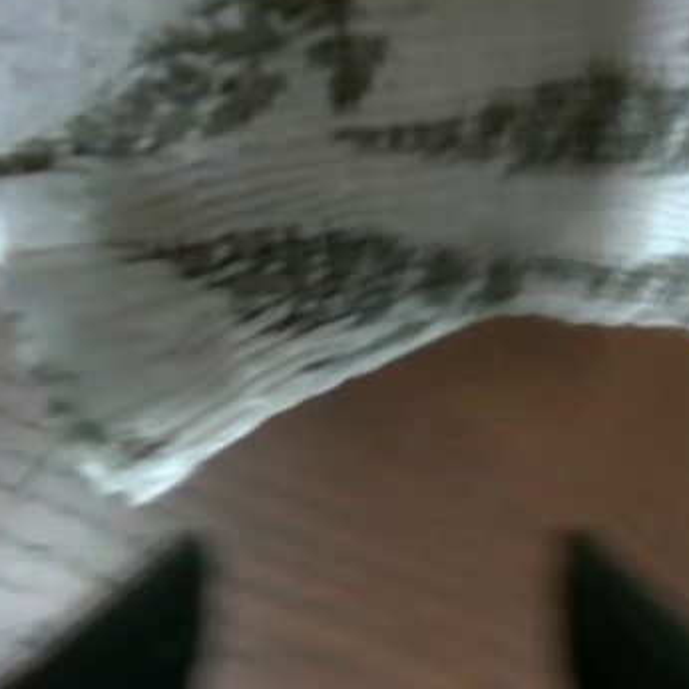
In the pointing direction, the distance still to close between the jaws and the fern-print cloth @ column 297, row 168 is 6 cm.
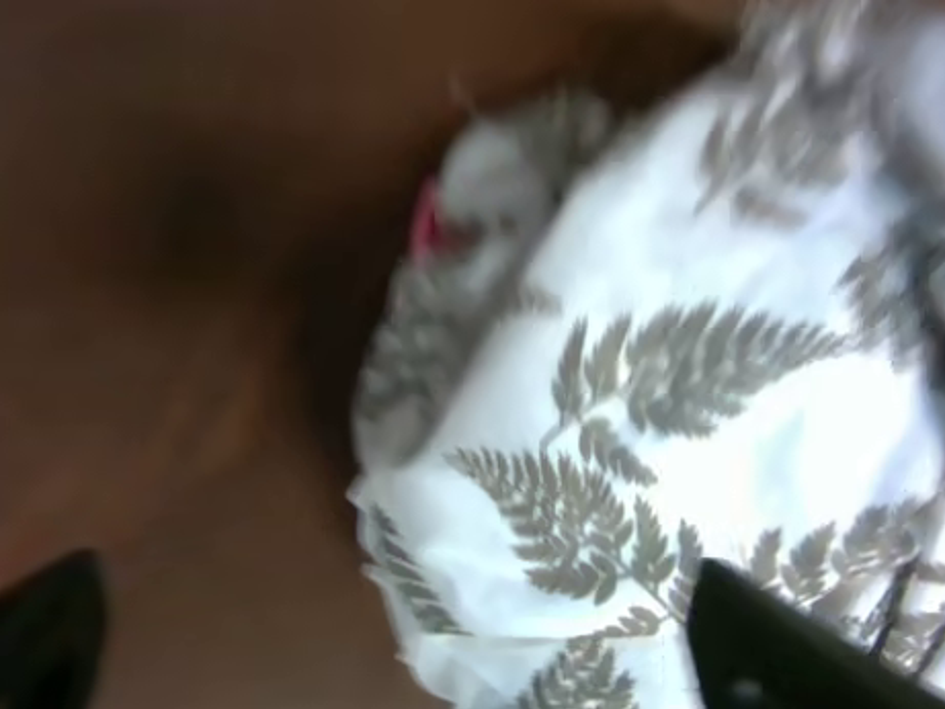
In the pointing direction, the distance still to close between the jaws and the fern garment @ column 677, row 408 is 11 cm.
